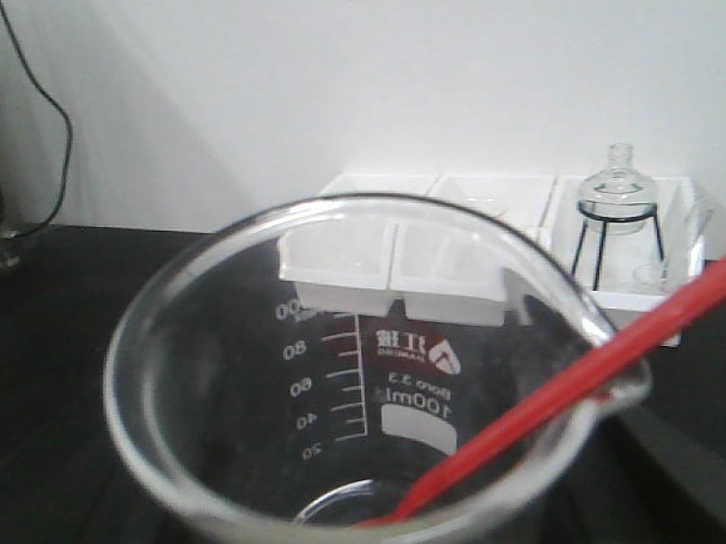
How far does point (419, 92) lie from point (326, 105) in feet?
0.477

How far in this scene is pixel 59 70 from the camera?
105.0cm

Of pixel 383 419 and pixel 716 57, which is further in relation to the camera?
pixel 716 57

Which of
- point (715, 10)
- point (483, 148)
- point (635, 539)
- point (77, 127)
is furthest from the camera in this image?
point (77, 127)

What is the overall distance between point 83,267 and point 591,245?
77.7 cm

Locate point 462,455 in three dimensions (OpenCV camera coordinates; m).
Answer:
(0.016, 0.030, 0.104)

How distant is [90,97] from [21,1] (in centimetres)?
18.2

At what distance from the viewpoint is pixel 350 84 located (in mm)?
880

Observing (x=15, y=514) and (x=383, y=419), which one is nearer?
(x=383, y=419)

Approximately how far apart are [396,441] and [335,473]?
0.016m

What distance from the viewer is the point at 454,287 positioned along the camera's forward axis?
119 millimetres

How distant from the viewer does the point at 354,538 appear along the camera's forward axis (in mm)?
70

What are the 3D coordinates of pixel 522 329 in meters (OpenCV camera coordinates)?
(0.029, 0.011, 0.116)

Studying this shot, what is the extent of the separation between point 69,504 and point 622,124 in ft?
2.648

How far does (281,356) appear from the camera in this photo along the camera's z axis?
5.10 inches

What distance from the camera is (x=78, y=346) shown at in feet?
2.611

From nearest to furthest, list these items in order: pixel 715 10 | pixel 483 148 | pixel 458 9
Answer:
pixel 715 10 → pixel 458 9 → pixel 483 148

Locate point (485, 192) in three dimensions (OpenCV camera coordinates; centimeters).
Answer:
(17.0, -11.0, 85.4)

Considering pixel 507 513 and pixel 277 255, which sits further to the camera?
pixel 277 255

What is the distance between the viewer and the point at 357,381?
0.456 ft

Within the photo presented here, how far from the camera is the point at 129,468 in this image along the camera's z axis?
0.288 feet

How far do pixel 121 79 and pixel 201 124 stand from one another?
15.7 cm

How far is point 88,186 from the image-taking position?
1147 millimetres
